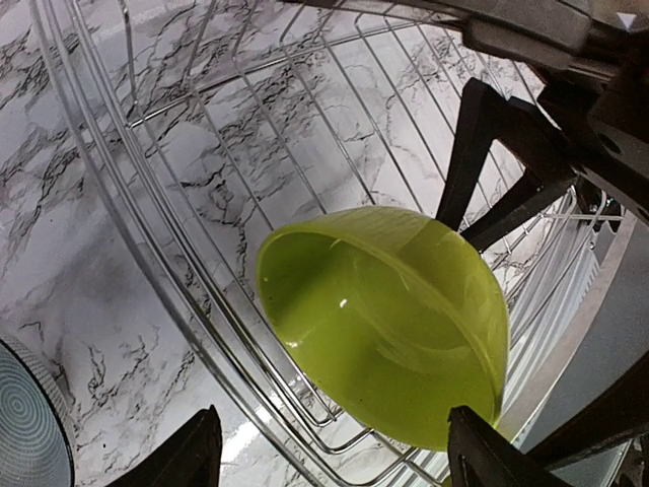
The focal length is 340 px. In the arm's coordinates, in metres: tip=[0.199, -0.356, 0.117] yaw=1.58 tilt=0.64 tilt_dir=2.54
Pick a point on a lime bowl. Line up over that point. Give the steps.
Lime bowl: at (383, 304)
Where the gripper would land: (263, 358)
Offset right in the image ≈ 0.051 m
Offset up in the image ≈ 0.033 m
Image right, in the arm's axes = (cos(yaw), sin(yaw)) = (cos(1.58), sin(1.58)) = (-0.009, 1.000)
Image up, in the arm's axes = (-sin(yaw), cos(yaw)) = (-1.000, -0.009)
Move = offset right · image right + offset up · image up = 0.051 · (-0.009, 1.000) + 0.033 · (-1.000, -0.009) = (-0.033, 0.051) m
Goal = tip + move = (0.199, -0.356) + (-0.033, 0.051) = (0.166, -0.305) m
Length of the move = √((-0.033)² + 0.051²) = 0.061 m
Lined up before moving (within 0.02 m)? 0.061 ≥ 0.02, so no
